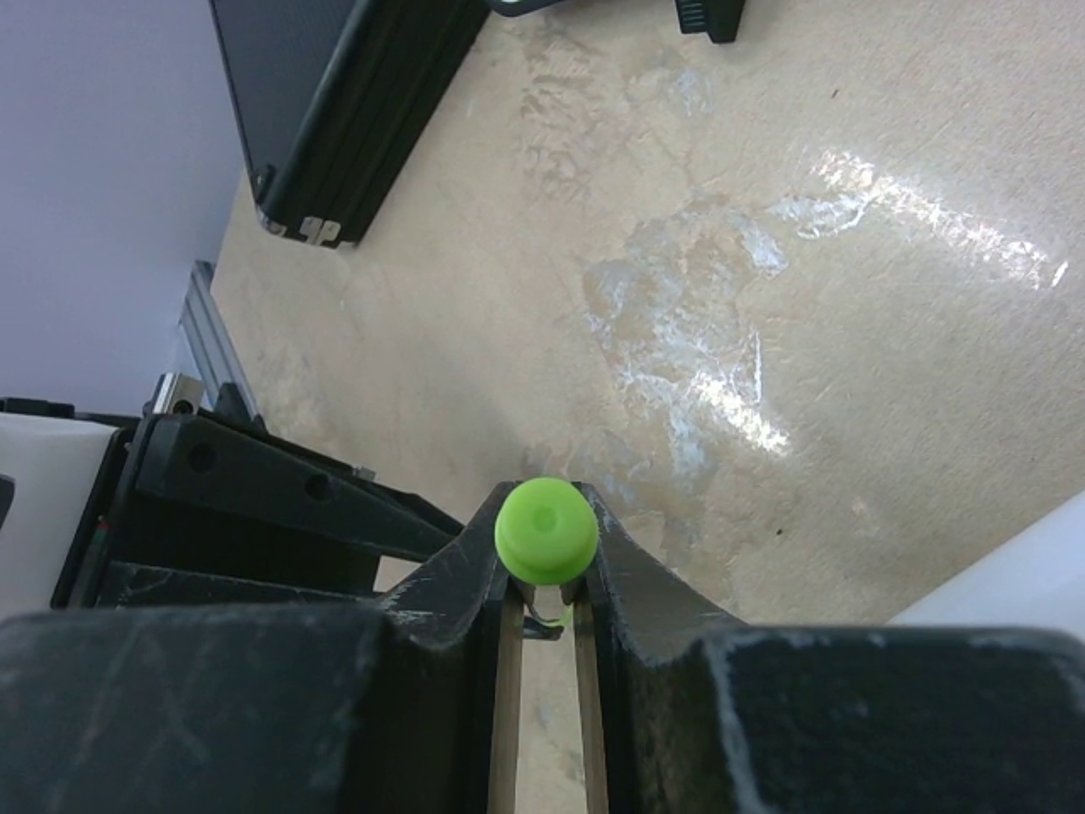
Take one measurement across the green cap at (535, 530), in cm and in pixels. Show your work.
Physical size ≈ 1.3 cm
Edge pixels: (495, 530), (597, 530)
Size in the image = 597 − 495 = 102 px
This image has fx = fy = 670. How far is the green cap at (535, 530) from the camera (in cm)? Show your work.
Depth = focal length × physical size ÷ size in the image = 670 × 1.3 ÷ 102 = 8.5 cm
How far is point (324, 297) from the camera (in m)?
0.468
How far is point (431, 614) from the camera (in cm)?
7.9
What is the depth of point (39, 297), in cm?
64.1
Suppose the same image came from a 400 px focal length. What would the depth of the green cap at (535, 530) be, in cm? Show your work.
Depth = focal length × physical size ÷ size in the image = 400 × 1.3 ÷ 102 = 5.1 cm
